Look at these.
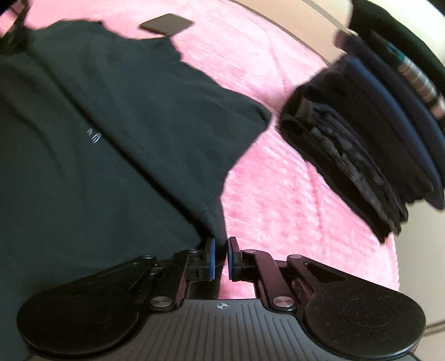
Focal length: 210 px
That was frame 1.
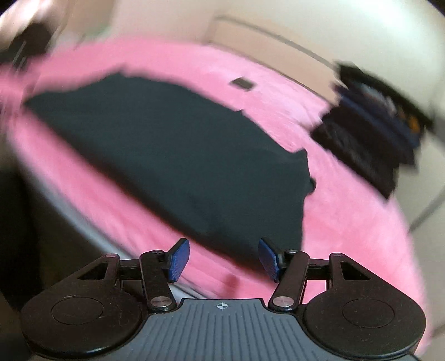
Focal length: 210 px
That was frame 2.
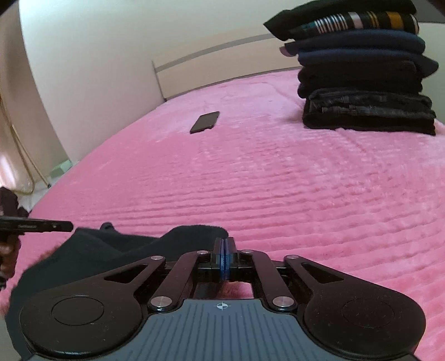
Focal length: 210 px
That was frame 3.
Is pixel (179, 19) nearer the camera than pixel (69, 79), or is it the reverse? Pixel (69, 79), by the look of it.
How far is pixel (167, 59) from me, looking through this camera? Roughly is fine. Around 155 cm.
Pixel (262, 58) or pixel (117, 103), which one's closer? Pixel (117, 103), I think.
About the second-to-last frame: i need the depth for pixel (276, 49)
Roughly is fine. 154 cm from the camera.
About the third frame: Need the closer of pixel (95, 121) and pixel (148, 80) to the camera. Pixel (95, 121) is closest.
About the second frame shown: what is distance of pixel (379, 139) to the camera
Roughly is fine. About 49 cm.
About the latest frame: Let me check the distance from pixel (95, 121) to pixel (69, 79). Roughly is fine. It comes to 34 cm.
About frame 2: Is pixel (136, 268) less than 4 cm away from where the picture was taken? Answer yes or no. no
